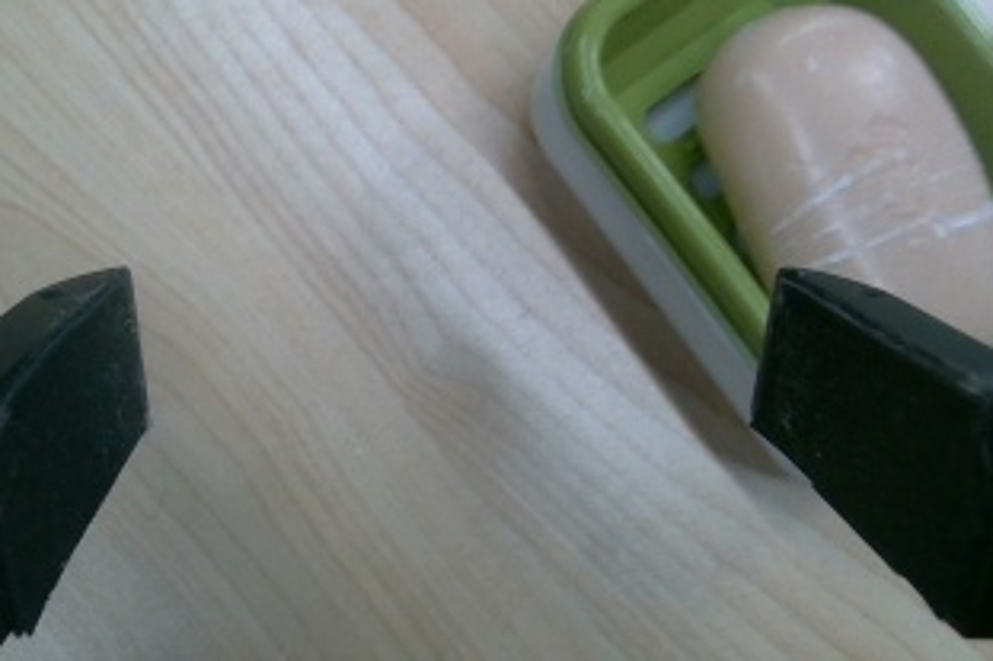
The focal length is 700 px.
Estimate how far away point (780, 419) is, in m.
0.087
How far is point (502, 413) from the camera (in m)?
0.167
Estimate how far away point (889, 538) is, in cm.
7.2
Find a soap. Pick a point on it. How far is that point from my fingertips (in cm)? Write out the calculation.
Where the fingertips would meet: at (465, 317), depth ≈ 11.2 cm
Soap: at (838, 145), depth ≈ 14.6 cm
Forward = object depth − fingertip depth = 14.6 − 11.2 = 3.4 cm
Right of the fingertips ≈ 8.2 cm
Down from the fingertips ≈ -3.4 cm
Straight-line distance = √(forward² + right² + down²) = √(3.4² + 8.2² + (-3.4)²) = 9.5 cm
